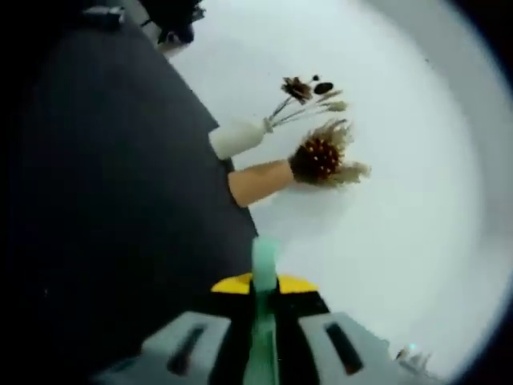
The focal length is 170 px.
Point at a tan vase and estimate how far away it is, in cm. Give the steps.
Location: (253, 184)
Endpoints: (256, 165), (266, 196)
Size in the image = √((266 - 256)² + (196 - 165)²) = 33 px
True size ≈ 7.1 cm
Distance = focal length · true size / size in the image = 170 · 7.1 / 33 = 36.6 cm
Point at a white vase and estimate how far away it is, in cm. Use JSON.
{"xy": [230, 140], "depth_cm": 34.8}
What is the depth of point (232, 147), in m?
0.358
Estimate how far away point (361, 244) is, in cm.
48.1
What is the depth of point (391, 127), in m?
0.480
